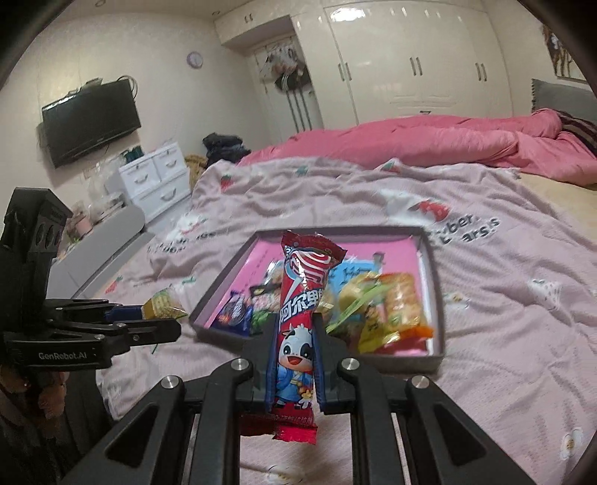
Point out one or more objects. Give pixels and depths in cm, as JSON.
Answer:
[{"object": "long red milk-candy stick", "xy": [301, 299], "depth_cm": 10.9}, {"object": "dark-walled tray", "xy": [432, 274], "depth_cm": 25.3}]

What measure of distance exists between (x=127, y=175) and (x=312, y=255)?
148.9 centimetres

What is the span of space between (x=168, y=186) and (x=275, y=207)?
1.23m

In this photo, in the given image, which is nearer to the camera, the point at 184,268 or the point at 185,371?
the point at 185,371

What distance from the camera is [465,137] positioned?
54.9 centimetres

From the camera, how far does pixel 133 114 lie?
3.665 ft

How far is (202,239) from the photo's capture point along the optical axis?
48.4 cm

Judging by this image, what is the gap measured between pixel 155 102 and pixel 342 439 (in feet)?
7.65

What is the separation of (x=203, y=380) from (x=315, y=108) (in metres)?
3.42

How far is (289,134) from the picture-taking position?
3097 millimetres

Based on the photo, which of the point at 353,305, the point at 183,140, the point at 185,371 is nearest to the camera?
the point at 353,305

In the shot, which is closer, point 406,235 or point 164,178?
point 406,235

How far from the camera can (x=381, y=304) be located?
0.762 ft

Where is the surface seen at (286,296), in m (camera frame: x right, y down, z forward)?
(-0.004, 0.017, 0.113)

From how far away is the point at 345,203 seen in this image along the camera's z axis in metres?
0.48

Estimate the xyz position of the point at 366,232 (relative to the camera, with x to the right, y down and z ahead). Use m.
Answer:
(0.116, -0.047, 0.362)

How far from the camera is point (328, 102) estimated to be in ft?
6.95

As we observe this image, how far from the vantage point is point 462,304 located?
21.5 centimetres
